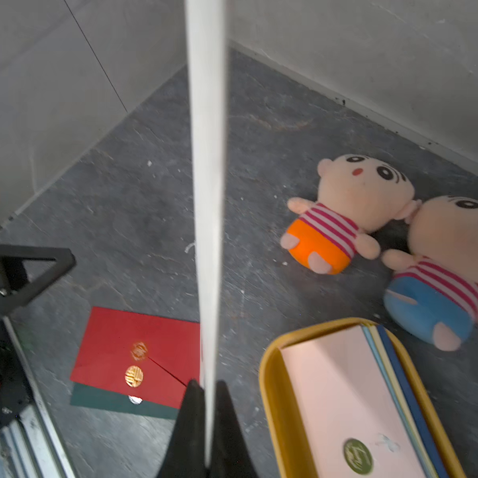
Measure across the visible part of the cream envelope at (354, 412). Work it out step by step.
Real size ≈ 9.9 cm
Opposite edges: (304, 428), (392, 401)
Apparent size = √((392 − 304)² + (428 − 401)²) = 92 px
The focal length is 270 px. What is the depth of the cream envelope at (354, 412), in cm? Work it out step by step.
Depth = focal length × real size / apparent size = 270 × 9.9 / 92 = 29.1 cm
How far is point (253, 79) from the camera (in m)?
0.57
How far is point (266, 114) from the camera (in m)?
0.53
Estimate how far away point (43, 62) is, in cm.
52.7
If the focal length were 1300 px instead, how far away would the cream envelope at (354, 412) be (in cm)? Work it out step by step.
Depth = focal length × real size / apparent size = 1300 × 9.9 / 92 = 139.9 cm
